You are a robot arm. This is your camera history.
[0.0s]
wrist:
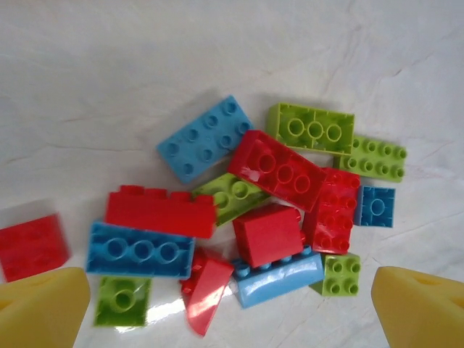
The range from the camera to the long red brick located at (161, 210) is 16.6cm.
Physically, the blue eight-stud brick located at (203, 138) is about 6.2cm in length.
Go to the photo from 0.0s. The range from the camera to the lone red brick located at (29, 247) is 16.5cm.
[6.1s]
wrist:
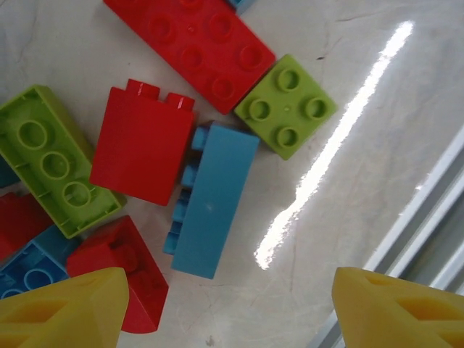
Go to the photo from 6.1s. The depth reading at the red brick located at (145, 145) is 10.8cm.
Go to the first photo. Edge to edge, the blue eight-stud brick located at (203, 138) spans 3.2cm.
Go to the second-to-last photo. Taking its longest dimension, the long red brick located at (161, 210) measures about 6.4cm.
